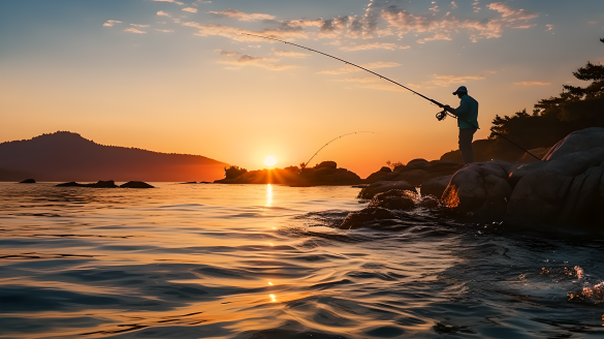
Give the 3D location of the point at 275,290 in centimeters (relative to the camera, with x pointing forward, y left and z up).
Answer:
(441, 26, -118)

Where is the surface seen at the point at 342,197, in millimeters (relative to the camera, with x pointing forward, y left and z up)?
(24366, -2120, -1519)

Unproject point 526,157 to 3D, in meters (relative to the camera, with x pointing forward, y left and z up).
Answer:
(25.55, -12.16, 0.63)

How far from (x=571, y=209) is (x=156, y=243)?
877 cm

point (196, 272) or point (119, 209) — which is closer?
point (196, 272)

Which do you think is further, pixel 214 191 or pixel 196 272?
pixel 214 191

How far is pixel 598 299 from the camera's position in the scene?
420 centimetres

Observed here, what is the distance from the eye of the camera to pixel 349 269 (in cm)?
551

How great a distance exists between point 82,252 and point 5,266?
1.25m

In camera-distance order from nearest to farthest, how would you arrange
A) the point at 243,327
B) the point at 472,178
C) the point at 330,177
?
the point at 243,327 → the point at 472,178 → the point at 330,177

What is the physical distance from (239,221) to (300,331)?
8.66 m

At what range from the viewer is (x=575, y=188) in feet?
34.3

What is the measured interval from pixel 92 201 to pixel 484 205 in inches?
651

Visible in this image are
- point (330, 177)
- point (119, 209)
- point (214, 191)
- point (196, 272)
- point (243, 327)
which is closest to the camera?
point (243, 327)

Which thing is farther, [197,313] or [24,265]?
[24,265]

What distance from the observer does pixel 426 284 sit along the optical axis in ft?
15.6

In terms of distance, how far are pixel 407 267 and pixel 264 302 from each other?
2.45m

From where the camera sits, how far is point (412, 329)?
326 centimetres

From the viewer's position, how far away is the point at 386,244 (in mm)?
7850

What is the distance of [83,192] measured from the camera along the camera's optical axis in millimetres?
30154

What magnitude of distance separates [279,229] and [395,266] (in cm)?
435

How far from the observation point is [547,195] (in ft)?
35.2

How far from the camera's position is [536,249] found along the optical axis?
7.38 metres
